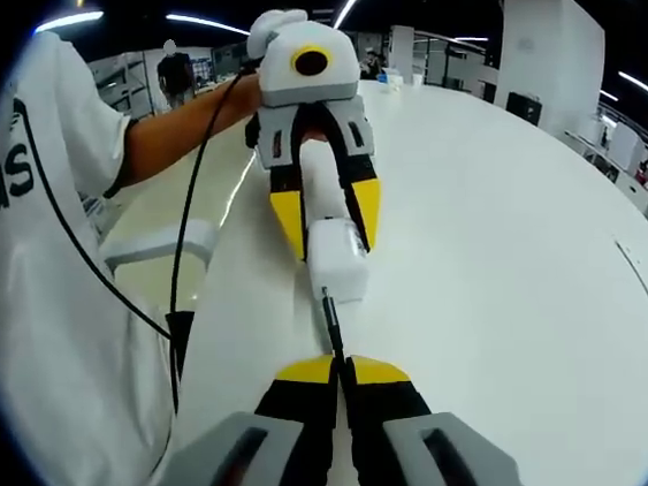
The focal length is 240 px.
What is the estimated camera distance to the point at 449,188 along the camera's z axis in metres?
0.273

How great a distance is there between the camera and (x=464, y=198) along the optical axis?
255mm

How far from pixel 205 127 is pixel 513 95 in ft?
10.092

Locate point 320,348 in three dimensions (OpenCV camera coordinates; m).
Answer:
(-0.003, 0.065, 0.140)

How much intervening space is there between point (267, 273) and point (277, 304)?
1.24 inches

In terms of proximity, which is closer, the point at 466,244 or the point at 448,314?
the point at 448,314

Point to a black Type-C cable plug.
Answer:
[332,323]

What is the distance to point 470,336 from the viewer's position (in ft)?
0.439

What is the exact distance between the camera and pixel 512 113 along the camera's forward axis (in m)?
1.818

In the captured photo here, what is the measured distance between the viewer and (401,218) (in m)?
0.231

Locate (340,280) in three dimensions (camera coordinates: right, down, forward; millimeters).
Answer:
(10, 23, 151)

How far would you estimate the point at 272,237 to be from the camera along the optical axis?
0.219 metres

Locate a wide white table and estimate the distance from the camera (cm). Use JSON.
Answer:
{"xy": [512, 271], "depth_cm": 17.0}

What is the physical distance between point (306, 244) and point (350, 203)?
48 millimetres

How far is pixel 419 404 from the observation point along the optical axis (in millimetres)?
66

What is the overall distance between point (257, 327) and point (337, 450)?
9.4 centimetres

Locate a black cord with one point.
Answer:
[189, 202]

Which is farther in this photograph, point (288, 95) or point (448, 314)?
point (288, 95)

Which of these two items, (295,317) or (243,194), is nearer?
(295,317)

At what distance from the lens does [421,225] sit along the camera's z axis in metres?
0.222
